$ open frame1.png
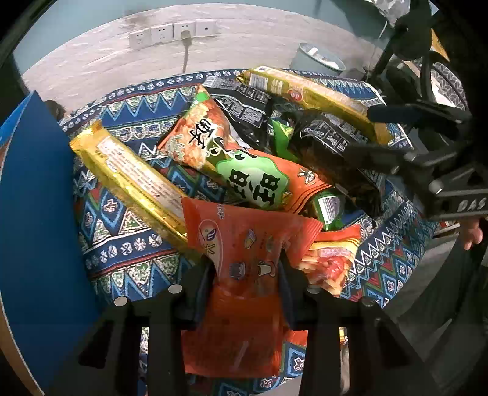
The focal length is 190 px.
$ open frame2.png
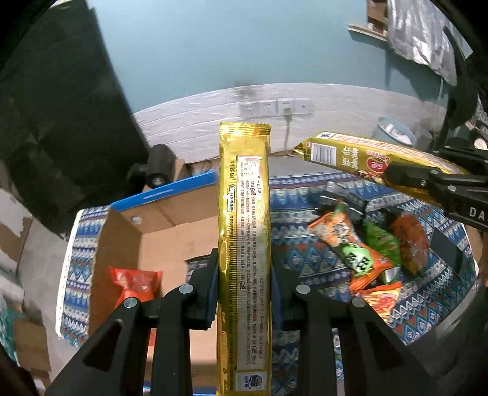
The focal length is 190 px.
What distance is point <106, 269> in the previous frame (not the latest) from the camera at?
approx. 0.125 meters
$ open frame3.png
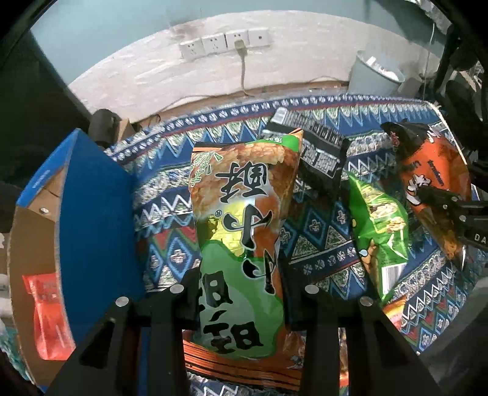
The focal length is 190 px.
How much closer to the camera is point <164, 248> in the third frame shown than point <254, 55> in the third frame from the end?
0.504 meters
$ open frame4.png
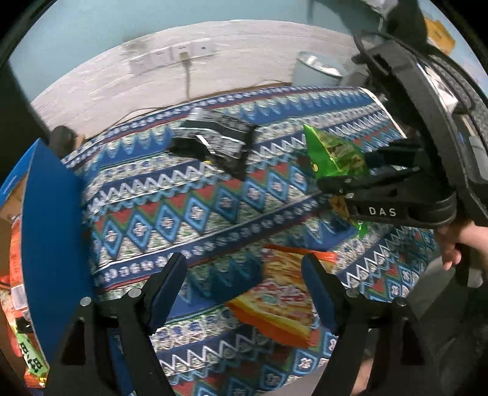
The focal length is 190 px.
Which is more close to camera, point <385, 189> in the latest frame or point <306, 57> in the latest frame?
point <385, 189> in the latest frame
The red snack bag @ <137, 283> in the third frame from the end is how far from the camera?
approx. 0.256 meters
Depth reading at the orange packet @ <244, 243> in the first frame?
approx. 0.101 meters
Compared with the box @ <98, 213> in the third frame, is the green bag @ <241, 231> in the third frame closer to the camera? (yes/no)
yes
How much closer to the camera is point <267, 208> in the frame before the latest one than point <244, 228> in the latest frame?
0.130 meters
